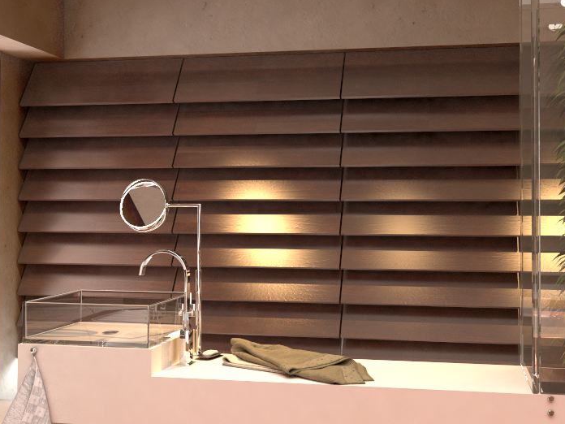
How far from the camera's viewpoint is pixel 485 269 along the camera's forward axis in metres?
3.79

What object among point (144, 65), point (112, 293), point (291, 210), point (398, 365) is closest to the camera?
point (398, 365)

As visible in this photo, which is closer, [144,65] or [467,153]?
[467,153]

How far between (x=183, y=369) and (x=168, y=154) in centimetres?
223

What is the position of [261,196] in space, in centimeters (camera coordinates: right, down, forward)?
(-12, -9, 408)

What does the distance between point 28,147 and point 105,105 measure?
548 mm

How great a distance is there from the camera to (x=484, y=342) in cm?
379

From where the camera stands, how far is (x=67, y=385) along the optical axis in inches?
86.4

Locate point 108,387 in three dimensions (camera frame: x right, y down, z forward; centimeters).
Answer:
(-51, 51, 216)

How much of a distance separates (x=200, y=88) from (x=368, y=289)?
1.51 m

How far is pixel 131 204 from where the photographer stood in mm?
2521

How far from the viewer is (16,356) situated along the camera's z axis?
14.6 feet

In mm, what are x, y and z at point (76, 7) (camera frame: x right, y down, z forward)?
(-1248, -1243, 4433)

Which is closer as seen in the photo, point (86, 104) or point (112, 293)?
point (112, 293)

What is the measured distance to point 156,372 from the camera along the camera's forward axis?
2.17 meters

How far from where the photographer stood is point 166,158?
13.9ft

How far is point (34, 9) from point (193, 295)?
73.1 inches

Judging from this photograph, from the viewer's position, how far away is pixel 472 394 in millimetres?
1913

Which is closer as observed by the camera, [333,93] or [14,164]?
[333,93]

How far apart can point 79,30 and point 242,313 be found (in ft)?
6.48

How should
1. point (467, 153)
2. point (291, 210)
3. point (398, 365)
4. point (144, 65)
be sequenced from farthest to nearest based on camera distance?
point (144, 65)
point (291, 210)
point (467, 153)
point (398, 365)

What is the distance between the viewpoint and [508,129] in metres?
3.76

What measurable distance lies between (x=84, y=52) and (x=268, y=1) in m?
1.17
